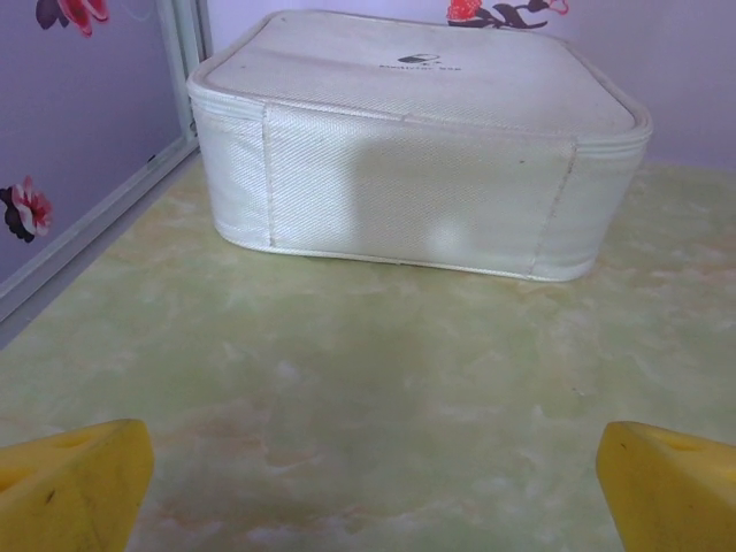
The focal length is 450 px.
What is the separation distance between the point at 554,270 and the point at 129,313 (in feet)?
0.778

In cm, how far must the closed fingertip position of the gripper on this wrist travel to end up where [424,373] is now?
12.3

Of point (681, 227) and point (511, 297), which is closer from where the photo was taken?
point (511, 297)

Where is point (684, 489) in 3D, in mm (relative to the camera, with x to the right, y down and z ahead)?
(50, 33, 70)

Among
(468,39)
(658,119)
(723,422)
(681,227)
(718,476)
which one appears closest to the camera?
(718,476)

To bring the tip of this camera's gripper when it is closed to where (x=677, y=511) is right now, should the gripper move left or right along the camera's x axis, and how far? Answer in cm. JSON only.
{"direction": "right", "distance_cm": 4.9}

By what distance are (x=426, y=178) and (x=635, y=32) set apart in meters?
0.307

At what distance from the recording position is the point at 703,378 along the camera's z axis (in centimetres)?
22.3

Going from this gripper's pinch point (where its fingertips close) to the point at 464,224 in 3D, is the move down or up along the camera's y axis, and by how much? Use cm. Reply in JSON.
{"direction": "up", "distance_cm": 5.8}

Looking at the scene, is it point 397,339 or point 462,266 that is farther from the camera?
point 462,266

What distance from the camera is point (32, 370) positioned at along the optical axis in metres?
0.199

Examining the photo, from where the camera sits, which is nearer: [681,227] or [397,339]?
[397,339]

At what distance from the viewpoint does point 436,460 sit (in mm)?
181

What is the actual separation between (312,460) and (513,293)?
150mm

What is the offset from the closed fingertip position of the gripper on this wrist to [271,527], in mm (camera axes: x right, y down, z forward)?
(-35, 58, 62)

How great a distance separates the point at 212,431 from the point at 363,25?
32.9cm

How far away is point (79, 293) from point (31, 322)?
1.00 inches

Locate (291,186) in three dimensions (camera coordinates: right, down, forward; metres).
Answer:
(-0.042, -0.048, 0.245)

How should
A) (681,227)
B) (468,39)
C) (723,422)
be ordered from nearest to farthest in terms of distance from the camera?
1. (723,422)
2. (681,227)
3. (468,39)

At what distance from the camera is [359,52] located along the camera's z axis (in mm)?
309

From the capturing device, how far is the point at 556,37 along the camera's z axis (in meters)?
0.407

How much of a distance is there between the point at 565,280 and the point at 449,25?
25.0 centimetres

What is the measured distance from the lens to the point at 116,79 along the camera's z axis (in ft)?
1.250

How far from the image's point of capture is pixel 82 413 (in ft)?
0.608

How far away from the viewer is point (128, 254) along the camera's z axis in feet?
0.871

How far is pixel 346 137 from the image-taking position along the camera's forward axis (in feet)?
0.739

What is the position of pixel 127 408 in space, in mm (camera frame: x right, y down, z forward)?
(-101, 56, 188)
